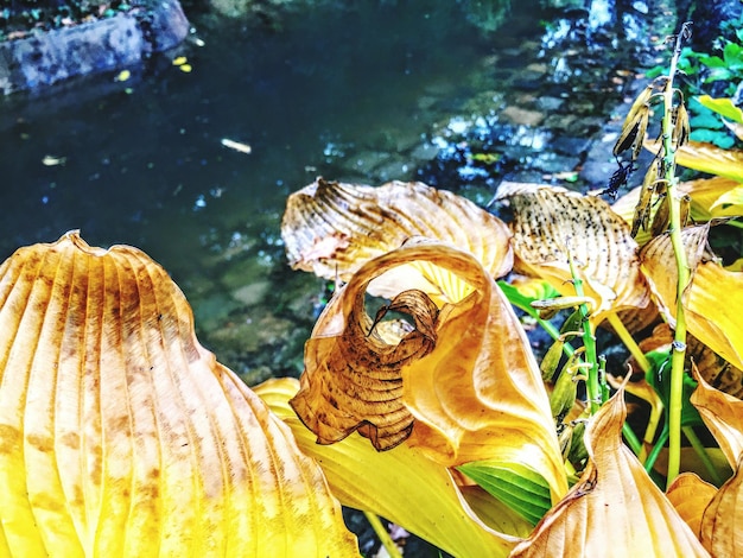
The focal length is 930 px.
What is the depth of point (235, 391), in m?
0.520
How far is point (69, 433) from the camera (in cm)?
48.1
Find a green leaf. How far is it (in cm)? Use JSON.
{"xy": [513, 486], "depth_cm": 55.0}
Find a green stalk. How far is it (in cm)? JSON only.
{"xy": [680, 273], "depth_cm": 56.2}
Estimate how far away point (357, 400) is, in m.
0.535
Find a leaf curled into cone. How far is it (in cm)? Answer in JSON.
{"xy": [431, 373], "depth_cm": 52.9}
